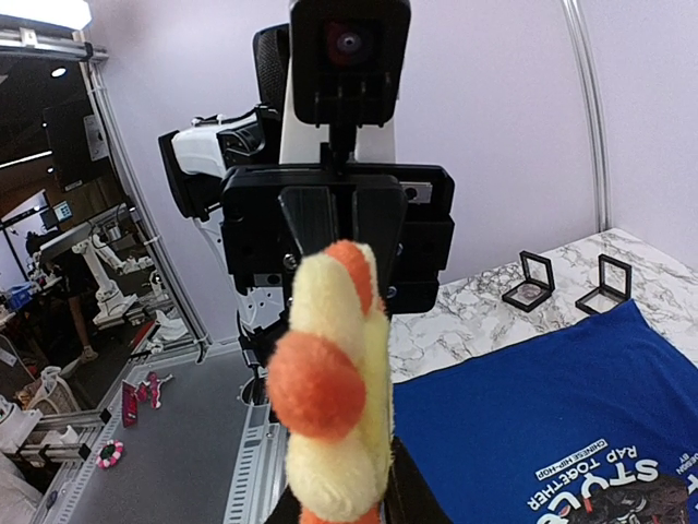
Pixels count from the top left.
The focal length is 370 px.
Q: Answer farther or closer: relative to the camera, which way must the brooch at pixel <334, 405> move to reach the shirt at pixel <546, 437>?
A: Farther
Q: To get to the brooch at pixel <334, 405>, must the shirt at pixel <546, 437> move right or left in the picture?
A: Left
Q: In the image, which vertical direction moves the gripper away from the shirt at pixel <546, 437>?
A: Up
